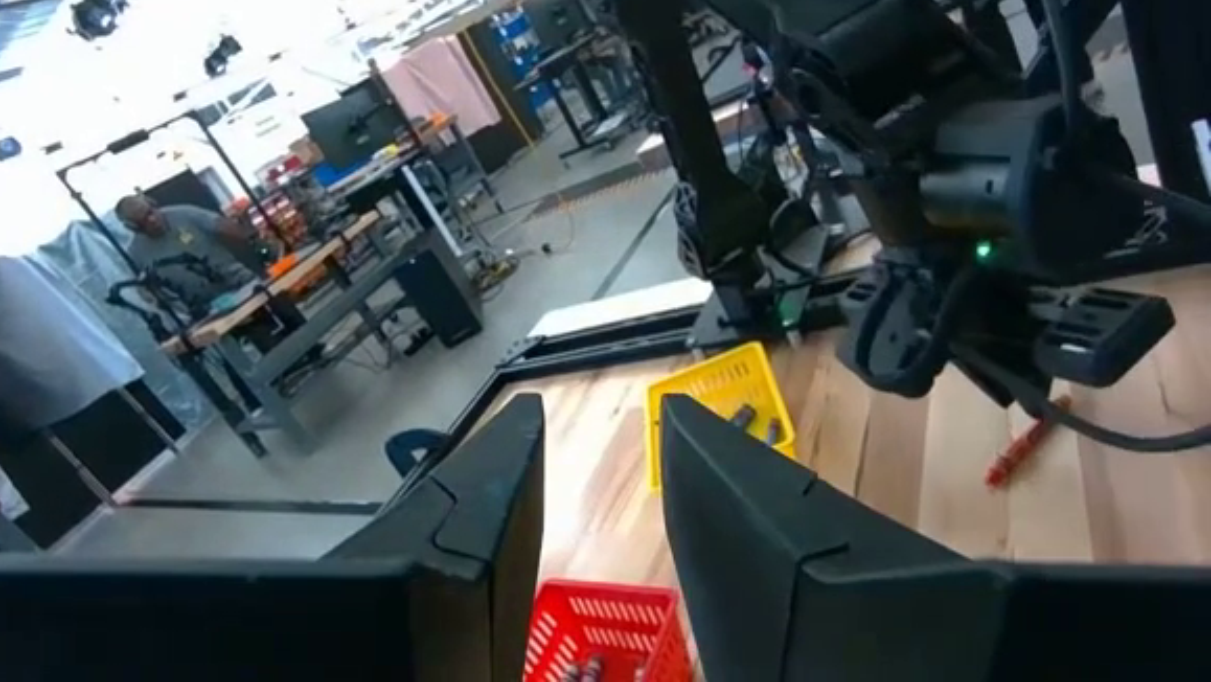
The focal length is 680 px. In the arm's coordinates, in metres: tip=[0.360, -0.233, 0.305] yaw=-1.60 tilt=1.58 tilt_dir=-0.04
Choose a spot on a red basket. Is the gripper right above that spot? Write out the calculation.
Red basket: pixel (605, 620)
Going straight down, the gripper lands: below the image
Error right in the image ≈ -0.107 m
Error up in the image ≈ 0.265 m
Image right, in the arm's axes = (cos(yaw), sin(yaw)) = (cos(-1.60), sin(-1.60)) = (-0.029, -1.000)
Image up, in the arm's axes = (-sin(yaw), cos(yaw)) = (1.000, -0.029)
Move = error right × image right + error up × image up = -0.107 × (-0.029, -1.000) + 0.265 × (1.000, -0.029) = (0.268, 0.099) m
Goal = tip + move = (0.360, -0.233) + (0.268, 0.099) = (0.628, -0.134) m
Distance to move = √(0.268² + 0.099²) = 0.286 m
Lined up (within 0.02 m)? 0.286 ≥ 0.02, so no
